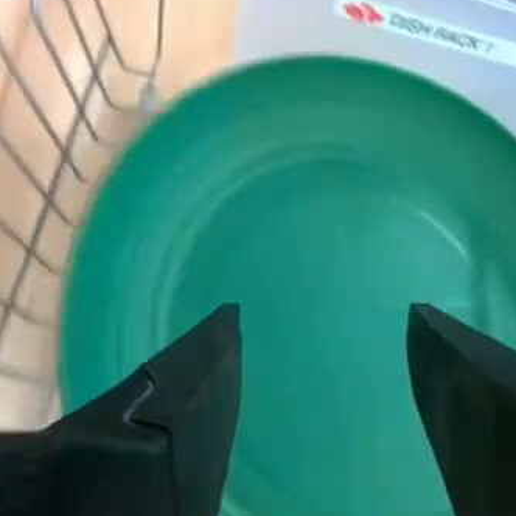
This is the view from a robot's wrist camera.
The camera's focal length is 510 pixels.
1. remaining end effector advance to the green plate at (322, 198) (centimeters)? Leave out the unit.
12.6
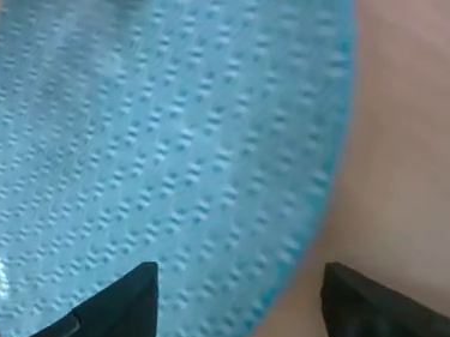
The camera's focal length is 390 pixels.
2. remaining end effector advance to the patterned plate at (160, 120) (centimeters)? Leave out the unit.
6.0
